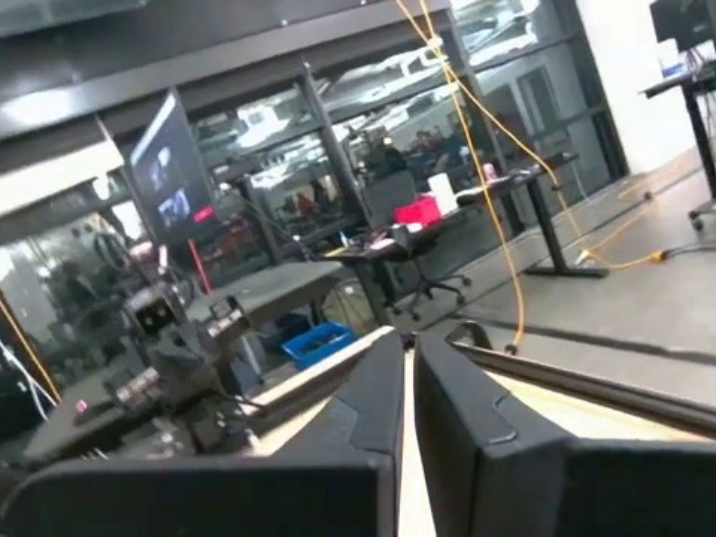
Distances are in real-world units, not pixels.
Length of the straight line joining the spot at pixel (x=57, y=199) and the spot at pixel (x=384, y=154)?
About 237.9 centimeters apart.
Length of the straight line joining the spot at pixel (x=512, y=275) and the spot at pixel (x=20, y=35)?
About 368.4 centimeters apart.
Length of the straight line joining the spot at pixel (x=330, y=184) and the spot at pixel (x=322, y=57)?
About 97.3 centimeters apart.
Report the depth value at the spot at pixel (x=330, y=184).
Roughly 381.9 centimeters.
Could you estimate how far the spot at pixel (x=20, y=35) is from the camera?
Maybe 290.7 centimeters.
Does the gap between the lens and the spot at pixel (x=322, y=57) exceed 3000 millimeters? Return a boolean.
True
